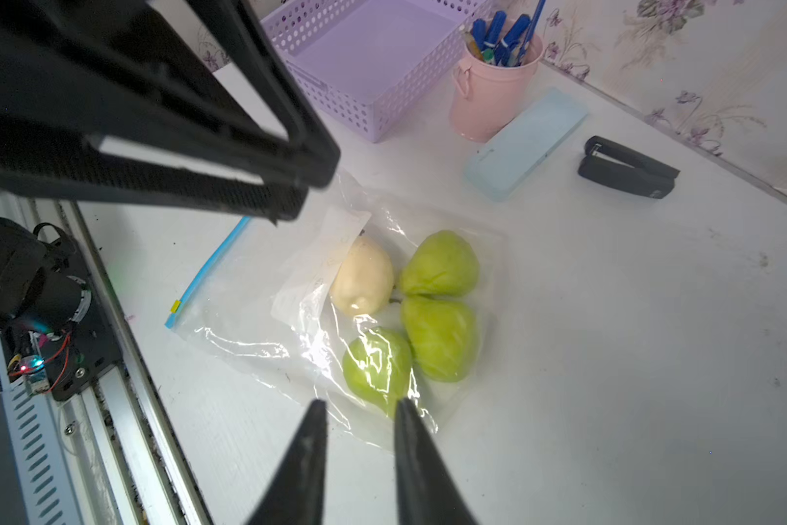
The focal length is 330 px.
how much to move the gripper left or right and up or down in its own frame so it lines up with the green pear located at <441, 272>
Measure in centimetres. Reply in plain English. Move 8.7 centimetres right and 10.0 centimetres down.
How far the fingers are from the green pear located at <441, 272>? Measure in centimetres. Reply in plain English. Estimated at 25.8 centimetres.
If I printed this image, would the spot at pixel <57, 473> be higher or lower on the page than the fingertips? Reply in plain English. The spot at pixel <57, 473> is lower in the image.
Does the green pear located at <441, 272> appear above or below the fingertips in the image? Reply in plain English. In the image, the green pear located at <441, 272> is above the fingertips.
